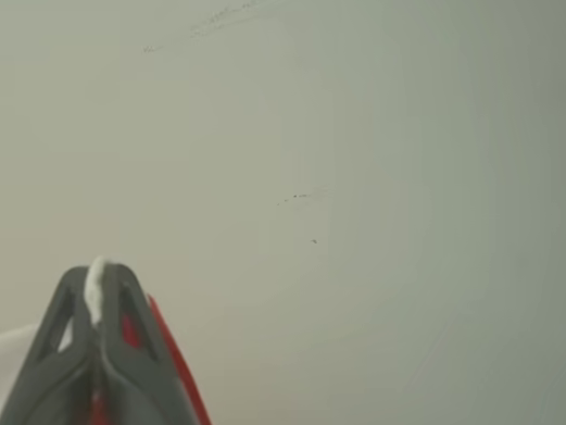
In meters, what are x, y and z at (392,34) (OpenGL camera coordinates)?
(0.060, 0.102, -0.350)

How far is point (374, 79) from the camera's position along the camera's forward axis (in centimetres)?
35.1

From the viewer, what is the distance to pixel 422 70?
13.87 inches

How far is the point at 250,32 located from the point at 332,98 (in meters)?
0.06

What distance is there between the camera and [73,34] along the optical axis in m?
0.34

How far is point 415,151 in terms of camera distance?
1.192 feet

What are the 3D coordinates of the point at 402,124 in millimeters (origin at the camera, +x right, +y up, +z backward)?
(67, 51, -355)

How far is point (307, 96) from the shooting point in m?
0.35

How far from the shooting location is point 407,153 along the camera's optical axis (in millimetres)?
363

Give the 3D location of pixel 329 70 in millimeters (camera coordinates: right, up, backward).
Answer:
(25, 85, -350)

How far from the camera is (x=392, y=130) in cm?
35.4

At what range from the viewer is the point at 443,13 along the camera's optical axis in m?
0.35

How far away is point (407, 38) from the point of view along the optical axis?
0.35 m
